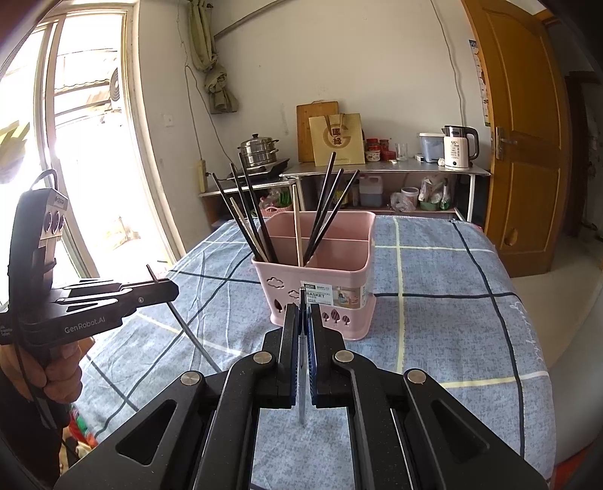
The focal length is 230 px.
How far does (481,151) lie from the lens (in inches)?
44.96

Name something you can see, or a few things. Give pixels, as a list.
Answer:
- slim steel chopstick (302, 377)

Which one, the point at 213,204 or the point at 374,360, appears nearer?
the point at 374,360

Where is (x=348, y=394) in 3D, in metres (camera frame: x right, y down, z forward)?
(0.016, 0.046, 0.064)

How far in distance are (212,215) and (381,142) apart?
4.315 ft

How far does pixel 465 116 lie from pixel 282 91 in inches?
52.66

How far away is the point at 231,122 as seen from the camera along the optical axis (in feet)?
5.374

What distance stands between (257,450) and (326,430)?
0.243 feet

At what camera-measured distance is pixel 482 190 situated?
38.11 inches

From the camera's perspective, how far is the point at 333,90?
4.328 ft

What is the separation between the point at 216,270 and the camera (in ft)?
1.628

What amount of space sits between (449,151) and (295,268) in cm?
116.4

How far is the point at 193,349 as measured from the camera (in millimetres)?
303

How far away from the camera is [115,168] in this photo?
8.175 feet

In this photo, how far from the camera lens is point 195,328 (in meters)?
0.343

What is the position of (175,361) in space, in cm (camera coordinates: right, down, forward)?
(-18.6, 16.2, 28.4)

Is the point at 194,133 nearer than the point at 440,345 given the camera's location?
No

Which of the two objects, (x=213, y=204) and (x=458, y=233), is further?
(x=213, y=204)
